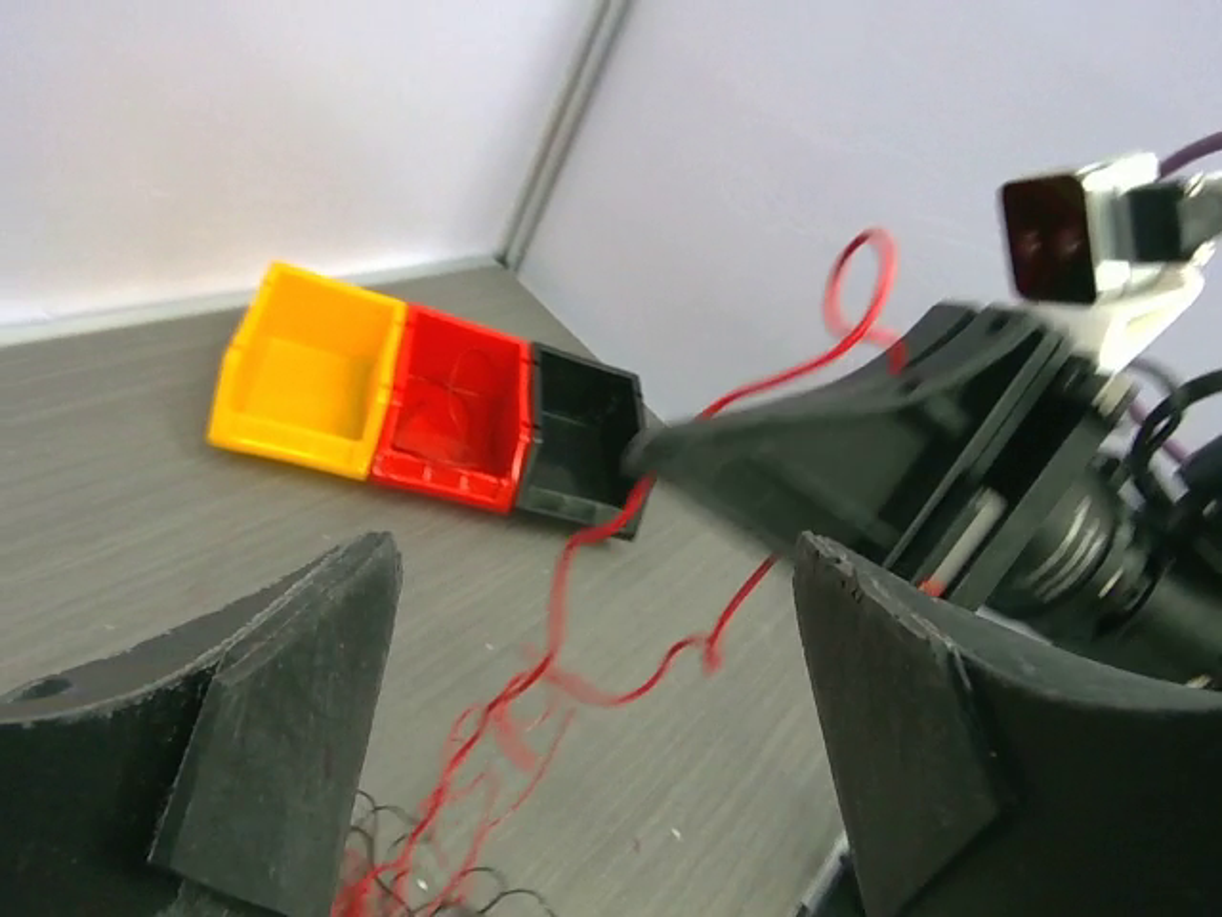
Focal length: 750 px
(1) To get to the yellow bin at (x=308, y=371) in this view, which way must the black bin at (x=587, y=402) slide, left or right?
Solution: left
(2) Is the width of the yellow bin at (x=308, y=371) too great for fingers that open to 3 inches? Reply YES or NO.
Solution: YES.
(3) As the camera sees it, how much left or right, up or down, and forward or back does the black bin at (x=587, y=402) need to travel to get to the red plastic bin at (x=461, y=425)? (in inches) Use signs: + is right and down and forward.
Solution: [-4.8, +1.1, -2.5]
